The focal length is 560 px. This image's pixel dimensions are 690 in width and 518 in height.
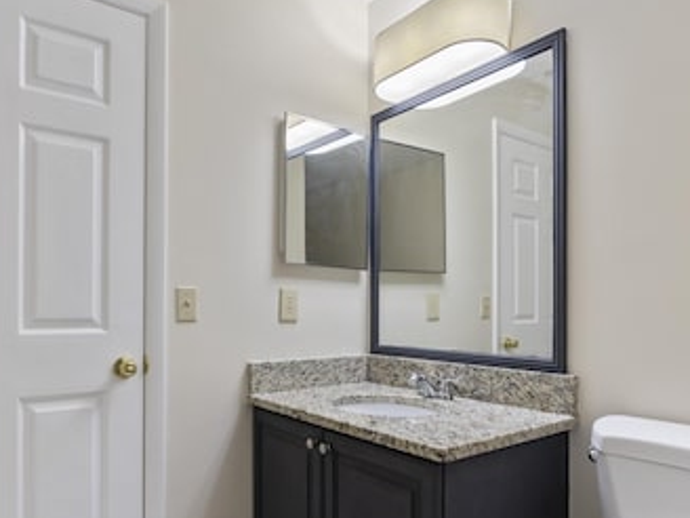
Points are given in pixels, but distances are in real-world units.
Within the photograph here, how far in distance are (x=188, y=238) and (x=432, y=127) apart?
928mm

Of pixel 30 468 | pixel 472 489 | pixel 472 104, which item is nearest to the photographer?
pixel 472 489

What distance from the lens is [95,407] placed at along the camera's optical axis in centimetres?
156

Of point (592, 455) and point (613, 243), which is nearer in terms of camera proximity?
point (592, 455)

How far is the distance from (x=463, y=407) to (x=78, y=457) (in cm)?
111

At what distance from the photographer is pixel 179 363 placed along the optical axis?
1713 millimetres

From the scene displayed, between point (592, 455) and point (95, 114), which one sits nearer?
point (592, 455)

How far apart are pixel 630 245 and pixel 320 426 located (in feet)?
3.07

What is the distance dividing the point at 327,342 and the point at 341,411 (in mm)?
519

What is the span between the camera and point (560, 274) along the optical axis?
1.57 metres

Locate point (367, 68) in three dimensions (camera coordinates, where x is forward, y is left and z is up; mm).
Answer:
(2308, -86, 733)

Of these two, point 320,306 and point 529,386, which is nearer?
point 529,386

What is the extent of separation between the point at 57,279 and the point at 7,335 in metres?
0.19

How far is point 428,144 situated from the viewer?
2.05m

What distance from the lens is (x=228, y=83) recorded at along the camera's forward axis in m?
1.91

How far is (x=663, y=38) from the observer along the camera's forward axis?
1.42 m

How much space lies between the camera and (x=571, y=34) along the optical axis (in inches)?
64.2

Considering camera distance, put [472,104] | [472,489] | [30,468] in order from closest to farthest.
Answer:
[472,489]
[30,468]
[472,104]

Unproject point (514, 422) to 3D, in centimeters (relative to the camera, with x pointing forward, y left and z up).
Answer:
(140, -44, -42)

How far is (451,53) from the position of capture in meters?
1.84

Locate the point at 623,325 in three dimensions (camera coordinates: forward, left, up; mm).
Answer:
(1431, -715, -176)

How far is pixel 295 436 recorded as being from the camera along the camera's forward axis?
1.62 m

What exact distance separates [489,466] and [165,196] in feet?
3.90
